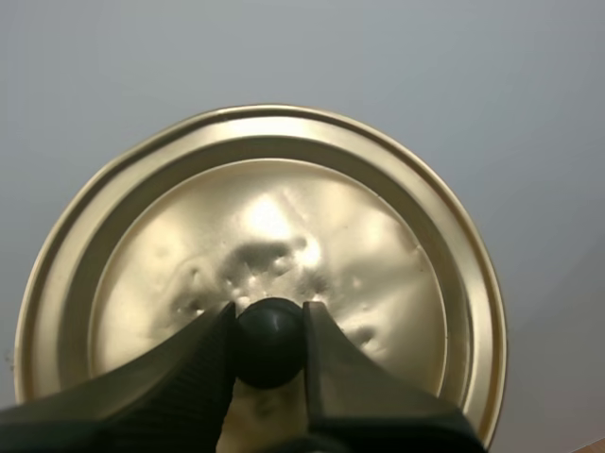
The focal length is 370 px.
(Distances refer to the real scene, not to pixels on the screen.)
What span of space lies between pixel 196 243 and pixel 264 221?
0.090 ft

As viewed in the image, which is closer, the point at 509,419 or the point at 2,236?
the point at 2,236

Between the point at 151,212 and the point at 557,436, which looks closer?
the point at 151,212

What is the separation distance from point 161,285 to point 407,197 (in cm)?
9.9

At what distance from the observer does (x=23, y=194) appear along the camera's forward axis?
254 millimetres

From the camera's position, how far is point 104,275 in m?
0.138

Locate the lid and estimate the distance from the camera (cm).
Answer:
(284,208), 14.4 cm

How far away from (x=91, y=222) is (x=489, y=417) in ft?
0.518

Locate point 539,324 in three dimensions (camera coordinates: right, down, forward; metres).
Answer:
(0.262, 0.114, 0.414)

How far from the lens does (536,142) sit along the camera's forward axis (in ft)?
1.041

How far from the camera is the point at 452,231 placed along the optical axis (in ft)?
0.447

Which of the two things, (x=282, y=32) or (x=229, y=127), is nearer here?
(x=229, y=127)

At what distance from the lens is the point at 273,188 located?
0.145m

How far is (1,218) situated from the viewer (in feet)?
0.833

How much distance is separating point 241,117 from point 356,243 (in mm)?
66

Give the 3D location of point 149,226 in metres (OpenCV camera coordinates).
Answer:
(-0.061, 0.001, 0.141)

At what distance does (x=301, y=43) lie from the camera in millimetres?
263

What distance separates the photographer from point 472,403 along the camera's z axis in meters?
0.128
